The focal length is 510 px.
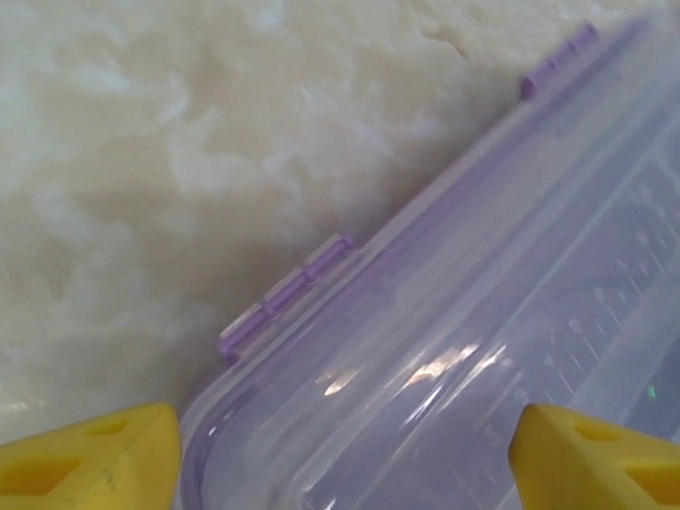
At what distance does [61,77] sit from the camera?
0.19 m

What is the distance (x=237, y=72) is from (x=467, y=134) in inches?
4.70

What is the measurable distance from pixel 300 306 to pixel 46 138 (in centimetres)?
11.2

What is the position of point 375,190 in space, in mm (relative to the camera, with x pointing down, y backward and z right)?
(-30, -235, 17)

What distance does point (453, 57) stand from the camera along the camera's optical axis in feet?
0.86

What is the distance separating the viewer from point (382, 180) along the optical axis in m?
0.24

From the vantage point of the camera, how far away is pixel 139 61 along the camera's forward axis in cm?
20.1

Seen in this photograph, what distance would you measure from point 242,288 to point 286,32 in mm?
117

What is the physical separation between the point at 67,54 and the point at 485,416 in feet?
0.75

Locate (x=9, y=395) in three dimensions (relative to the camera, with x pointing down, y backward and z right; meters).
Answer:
(0.047, -0.170, -0.111)

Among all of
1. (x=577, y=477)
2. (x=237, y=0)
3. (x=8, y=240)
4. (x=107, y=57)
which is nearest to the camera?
(x=577, y=477)

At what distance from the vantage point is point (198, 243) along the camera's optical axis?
201mm

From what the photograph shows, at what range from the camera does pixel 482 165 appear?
0.25 metres

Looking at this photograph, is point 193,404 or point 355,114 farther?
point 355,114

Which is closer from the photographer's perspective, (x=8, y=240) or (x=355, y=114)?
(x=8, y=240)

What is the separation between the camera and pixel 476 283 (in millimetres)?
238

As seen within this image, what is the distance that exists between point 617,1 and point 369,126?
21.7 cm

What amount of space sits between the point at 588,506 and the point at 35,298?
0.584ft

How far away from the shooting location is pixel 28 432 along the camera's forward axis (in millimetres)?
170

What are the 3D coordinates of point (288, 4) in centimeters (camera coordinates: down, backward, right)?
(-11.5, -23.0, -2.4)

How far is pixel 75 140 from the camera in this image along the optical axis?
18.8cm

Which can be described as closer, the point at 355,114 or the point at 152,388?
the point at 152,388

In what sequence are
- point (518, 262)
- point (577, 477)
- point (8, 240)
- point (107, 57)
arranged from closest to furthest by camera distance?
point (577, 477) < point (8, 240) < point (107, 57) < point (518, 262)
